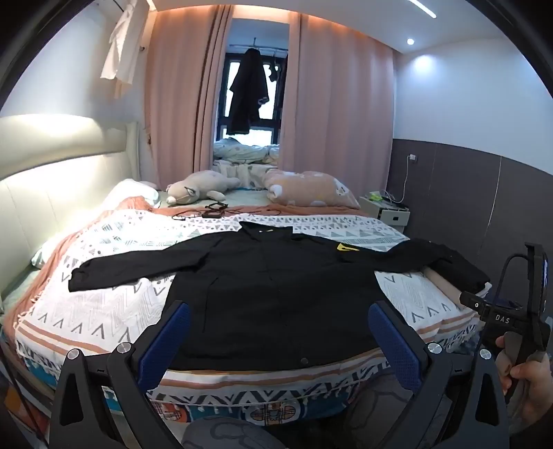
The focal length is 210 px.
**Question:** Tell me which of the surface at 185,184 and the surface at 308,174 sits nearer to the lens.
**Answer:** The surface at 185,184.

**Question:** is the surface at 310,369 behind the surface at 200,102 depth-wise
Write 1 for yes and 0 for no.
**Answer:** 0

**Question:** Distance, the surface at 308,174 to the surface at 156,227?
**Answer:** 1129 mm.

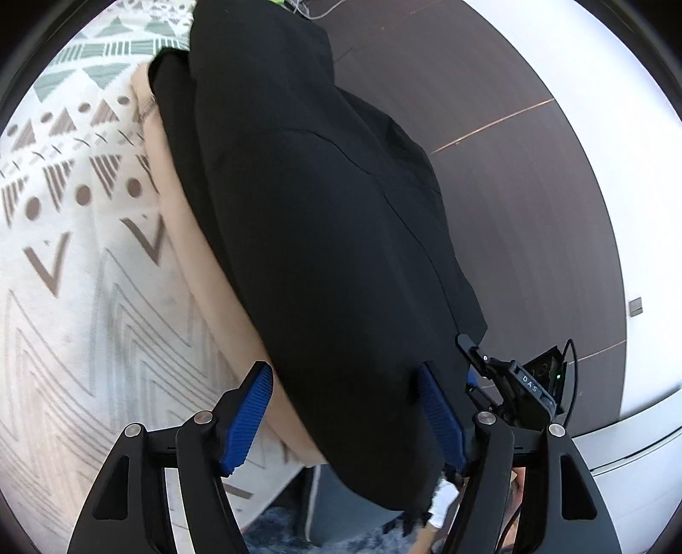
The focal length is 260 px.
**Question:** Tell me which of the surface at 512,280 and the surface at 227,295 sits nearer to the lens.
**Answer:** The surface at 227,295.

**Question:** is the surface at 293,389 behind the surface at 547,186 depth-wise
Write 1 for yes and 0 for no.
**Answer:** 0

**Question:** Distance, the surface at 547,186 to the surface at 554,298?
**Answer:** 468 mm.

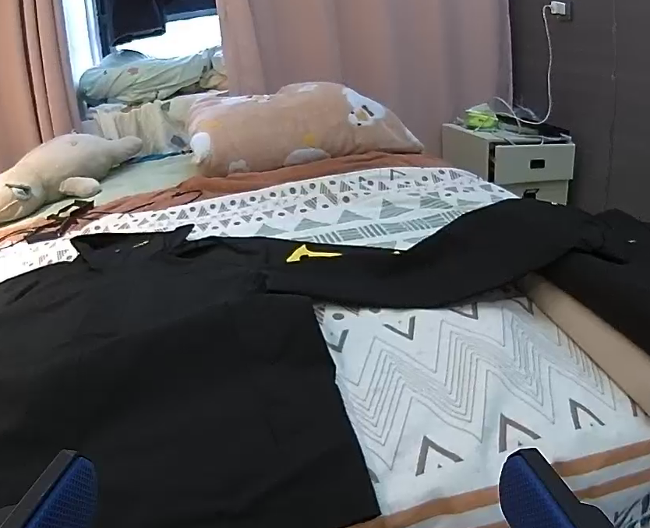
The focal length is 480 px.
**Question:** Tell me which of the surface at 105,494 and the surface at 200,103 sits nearer to the lens.
**Answer:** The surface at 105,494.

**Question:** is the surface at 258,452 behind the surface at 67,268 depth-wise
Write 1 for yes and 0 for no.
**Answer:** 0

**Question:** Distance, the surface at 200,103 to the surface at 496,143?
**Answer:** 1021 mm.

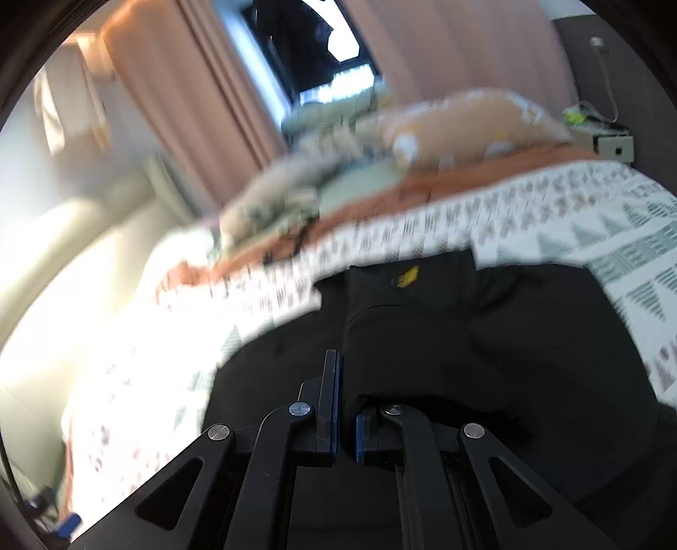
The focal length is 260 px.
**Question:** Tell me which of the surface at 310,174 and the surface at 288,353 sits nearer to the lens.
**Answer:** The surface at 288,353.

**Question:** is the surface at 273,156 behind the surface at 271,374 depth-wise
Write 1 for yes and 0 for no.
**Answer:** 1

**Question:** Distance, the surface at 271,374 to the surface at 310,174?
**Answer:** 917 mm.

